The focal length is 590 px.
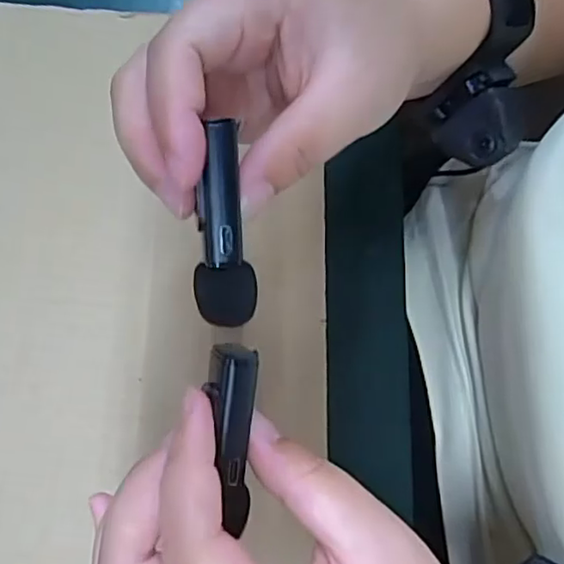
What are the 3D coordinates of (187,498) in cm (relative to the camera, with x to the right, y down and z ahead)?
(-2.8, 5.9, 16.4)

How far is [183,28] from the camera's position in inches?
6.48

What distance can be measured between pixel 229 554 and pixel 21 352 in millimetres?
189

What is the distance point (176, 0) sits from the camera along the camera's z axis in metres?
0.384

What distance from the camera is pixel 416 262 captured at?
1.295ft

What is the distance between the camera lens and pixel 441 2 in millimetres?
245

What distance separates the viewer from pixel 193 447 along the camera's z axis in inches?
6.81

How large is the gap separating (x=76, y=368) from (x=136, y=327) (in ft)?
0.124

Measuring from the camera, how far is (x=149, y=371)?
0.306 meters

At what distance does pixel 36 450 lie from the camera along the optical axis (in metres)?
0.289

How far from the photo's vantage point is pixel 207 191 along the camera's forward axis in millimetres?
176

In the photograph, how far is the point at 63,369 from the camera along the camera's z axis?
299 mm

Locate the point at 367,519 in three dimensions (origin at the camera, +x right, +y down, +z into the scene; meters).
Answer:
(0.021, 0.068, 0.187)

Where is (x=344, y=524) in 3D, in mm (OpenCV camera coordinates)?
(15, 69, 183)
